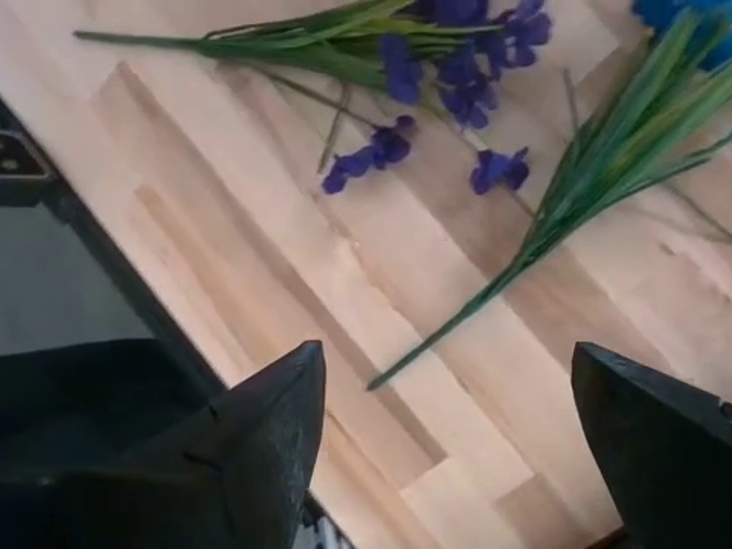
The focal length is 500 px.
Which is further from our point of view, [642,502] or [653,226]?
[653,226]

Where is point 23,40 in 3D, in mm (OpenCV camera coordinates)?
(-250, -172, 384)

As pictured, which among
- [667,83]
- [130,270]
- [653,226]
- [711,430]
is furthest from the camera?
[130,270]

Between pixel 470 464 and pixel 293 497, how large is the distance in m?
0.236

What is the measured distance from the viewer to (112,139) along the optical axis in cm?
36.4

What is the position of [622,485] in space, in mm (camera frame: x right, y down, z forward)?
(45, 37, 82)

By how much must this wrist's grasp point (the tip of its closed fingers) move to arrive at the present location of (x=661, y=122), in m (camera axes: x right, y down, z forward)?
(0.107, -0.084, 0.094)

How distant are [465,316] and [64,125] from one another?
1.057ft

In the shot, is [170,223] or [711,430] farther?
[170,223]

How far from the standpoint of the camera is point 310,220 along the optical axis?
31.5 centimetres

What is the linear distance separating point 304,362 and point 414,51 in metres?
0.209

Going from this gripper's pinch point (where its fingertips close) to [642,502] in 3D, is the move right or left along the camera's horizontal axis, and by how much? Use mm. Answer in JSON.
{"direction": "right", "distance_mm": 25}

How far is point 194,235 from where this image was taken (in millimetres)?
348

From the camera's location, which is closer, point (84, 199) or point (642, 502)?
point (642, 502)

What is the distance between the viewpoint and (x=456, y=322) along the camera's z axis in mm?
285

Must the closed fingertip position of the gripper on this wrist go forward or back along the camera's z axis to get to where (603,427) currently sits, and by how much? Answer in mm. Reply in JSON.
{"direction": "back", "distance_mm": 20}

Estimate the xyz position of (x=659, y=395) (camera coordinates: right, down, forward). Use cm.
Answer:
(4.6, 1.9, 7.3)

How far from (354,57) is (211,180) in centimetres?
13.1

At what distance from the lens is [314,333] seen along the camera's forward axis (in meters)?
0.323

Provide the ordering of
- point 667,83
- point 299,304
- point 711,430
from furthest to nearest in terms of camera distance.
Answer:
1. point 299,304
2. point 667,83
3. point 711,430

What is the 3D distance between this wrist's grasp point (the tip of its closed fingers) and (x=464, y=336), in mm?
184

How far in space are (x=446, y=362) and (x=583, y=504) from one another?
0.113 metres

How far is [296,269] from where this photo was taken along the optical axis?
12.70 inches

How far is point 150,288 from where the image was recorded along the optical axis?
36.7 centimetres

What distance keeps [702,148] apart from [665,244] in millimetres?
51

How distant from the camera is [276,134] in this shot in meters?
0.317

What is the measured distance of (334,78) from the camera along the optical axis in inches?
11.62
